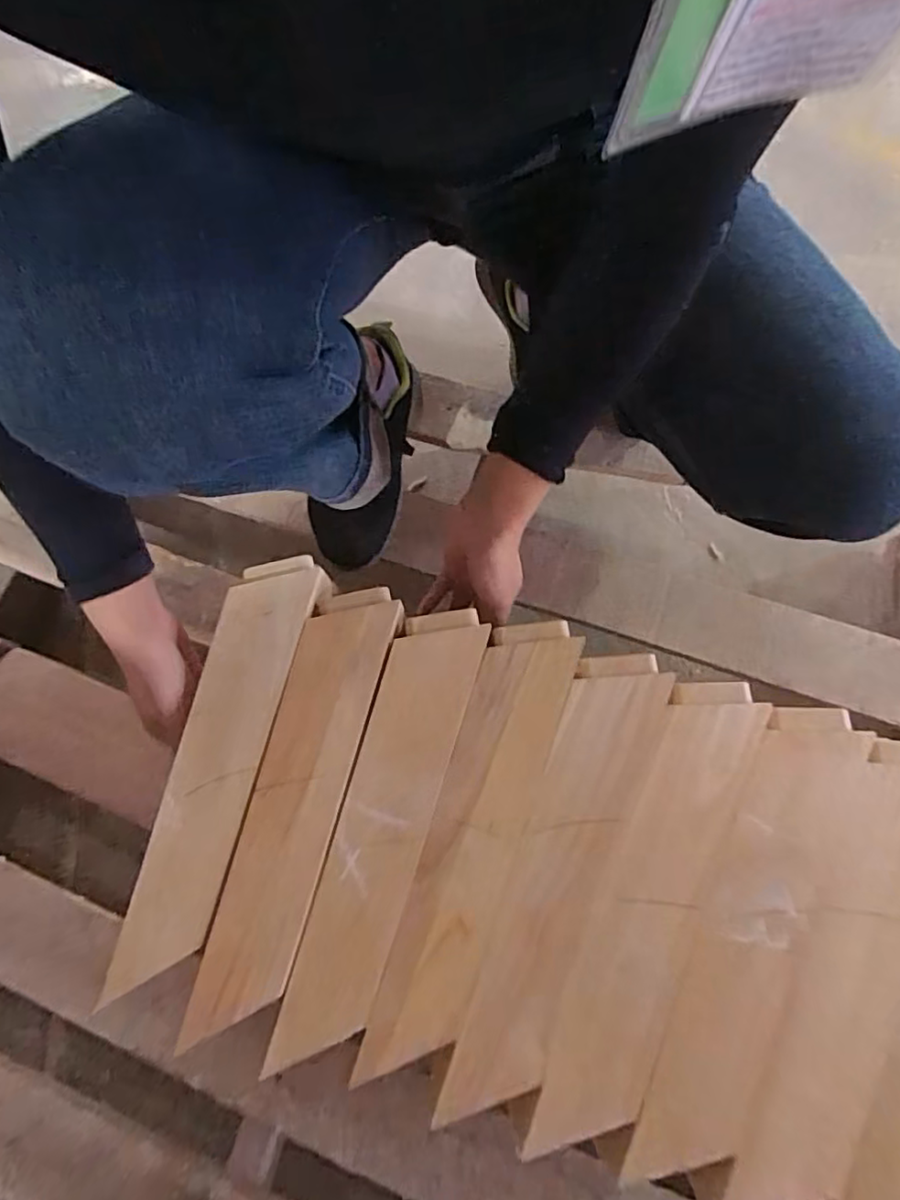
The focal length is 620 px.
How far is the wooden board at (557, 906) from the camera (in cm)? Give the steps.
Edges: (634, 664), (474, 1113)
True size ≈ 30.8 cm
Apparent size = sqrt((634 - 474)^2 + (1113 - 664)^2) = 477 px
Depth = focal length * true size / apparent size = 620 * 30.8 / 477 = 40.0 cm
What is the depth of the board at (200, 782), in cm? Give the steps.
Edges: (292, 558), (137, 986)
True size ≈ 31.5 cm
Apparent size = sqrt((292 - 137)^2 + (986 - 558)^2) = 455 px
Depth = focal length * true size / apparent size = 620 * 31.5 / 455 = 42.9 cm
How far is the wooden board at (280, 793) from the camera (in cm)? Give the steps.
Edges: (363, 593), (221, 1031)
True size ≈ 31.6 cm
Apparent size = sqrt((363 - 221)^2 + (1031 - 593)^2) = 460 px
Depth = focal length * true size / apparent size = 620 * 31.6 / 460 = 42.6 cm
